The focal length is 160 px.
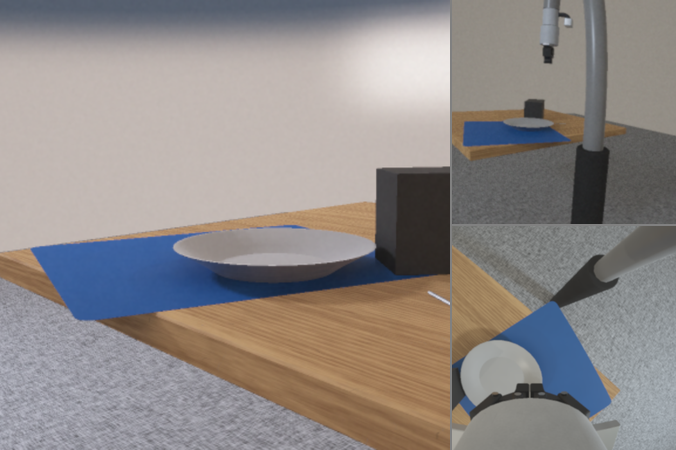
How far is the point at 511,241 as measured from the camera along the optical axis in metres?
1.05

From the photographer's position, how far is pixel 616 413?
141.2 cm

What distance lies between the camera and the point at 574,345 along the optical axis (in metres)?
0.39

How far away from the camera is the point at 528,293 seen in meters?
1.13

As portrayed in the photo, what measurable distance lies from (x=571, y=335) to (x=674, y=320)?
1.58 meters

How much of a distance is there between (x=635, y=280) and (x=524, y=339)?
1295 mm

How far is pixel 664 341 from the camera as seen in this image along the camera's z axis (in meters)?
1.43

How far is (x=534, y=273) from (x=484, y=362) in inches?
37.12

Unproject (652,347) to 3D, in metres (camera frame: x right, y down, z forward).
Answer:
(0.857, 0.100, 1.406)

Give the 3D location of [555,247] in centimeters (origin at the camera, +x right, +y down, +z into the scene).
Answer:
(-3.8, -70.2, 112.7)

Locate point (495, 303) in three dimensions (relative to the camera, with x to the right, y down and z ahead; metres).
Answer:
(-0.157, -0.080, 0.342)

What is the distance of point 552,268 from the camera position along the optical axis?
1141 millimetres

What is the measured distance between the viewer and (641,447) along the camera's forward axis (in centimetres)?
159.6

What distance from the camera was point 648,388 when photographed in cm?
146.1

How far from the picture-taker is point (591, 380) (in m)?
0.41
